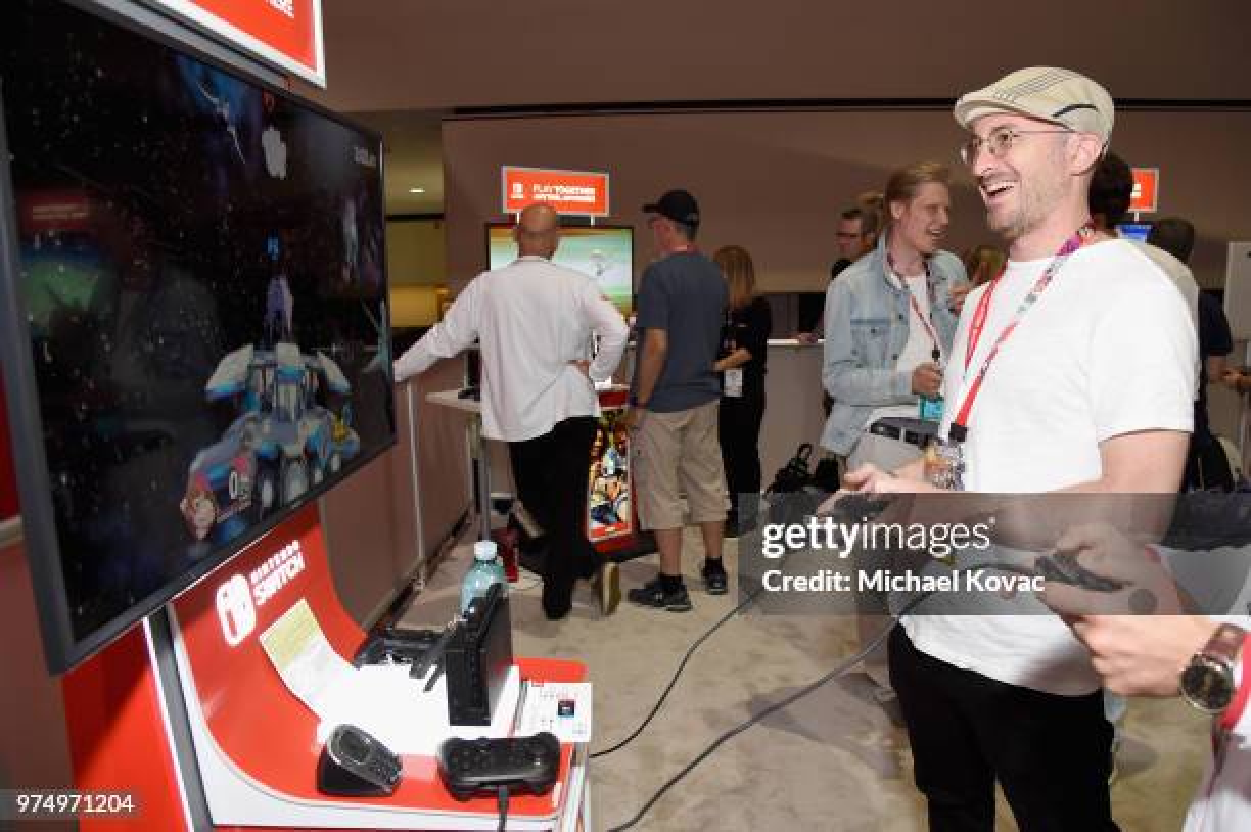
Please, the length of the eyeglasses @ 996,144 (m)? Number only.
0.16

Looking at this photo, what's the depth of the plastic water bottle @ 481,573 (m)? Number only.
1.96

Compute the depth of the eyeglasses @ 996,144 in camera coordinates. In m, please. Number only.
1.44

